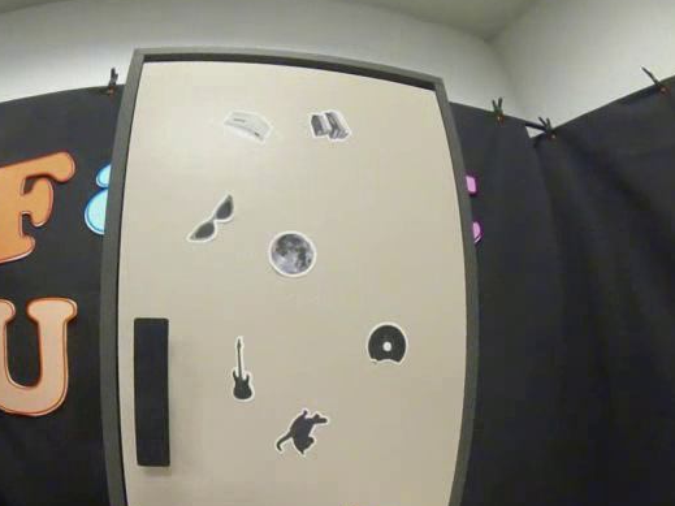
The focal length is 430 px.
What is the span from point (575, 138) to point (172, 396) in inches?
45.31

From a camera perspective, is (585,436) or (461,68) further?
(461,68)

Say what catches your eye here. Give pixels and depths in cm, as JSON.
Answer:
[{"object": "round grey moon-like disc", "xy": [291, 254], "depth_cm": 38.9}, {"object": "dark round badge", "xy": [386, 344], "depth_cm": 39.9}, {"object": "narrow upright black rectangular handle", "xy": [151, 392], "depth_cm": 30.7}, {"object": "black guitar", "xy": [243, 370], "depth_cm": 34.9}]

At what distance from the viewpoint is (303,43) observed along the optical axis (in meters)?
1.272

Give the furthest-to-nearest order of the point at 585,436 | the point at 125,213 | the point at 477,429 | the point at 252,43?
the point at 252,43, the point at 477,429, the point at 585,436, the point at 125,213

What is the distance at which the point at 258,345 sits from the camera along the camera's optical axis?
0.359m

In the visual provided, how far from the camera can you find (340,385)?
14.73 inches

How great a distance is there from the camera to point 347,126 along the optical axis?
445 mm

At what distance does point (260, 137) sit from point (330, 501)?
0.417 metres

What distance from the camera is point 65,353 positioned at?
2.597ft

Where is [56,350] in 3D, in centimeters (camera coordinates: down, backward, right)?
(23.0, -78.7, -63.0)

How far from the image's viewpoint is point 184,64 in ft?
1.344

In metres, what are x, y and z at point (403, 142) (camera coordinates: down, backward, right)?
(-0.144, -0.463, 0.078)

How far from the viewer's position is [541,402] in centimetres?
96.1

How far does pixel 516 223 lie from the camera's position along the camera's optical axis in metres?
1.147

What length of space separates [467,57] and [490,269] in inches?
38.62

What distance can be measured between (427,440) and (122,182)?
41.6cm

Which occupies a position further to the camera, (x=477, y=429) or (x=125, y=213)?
(x=477, y=429)
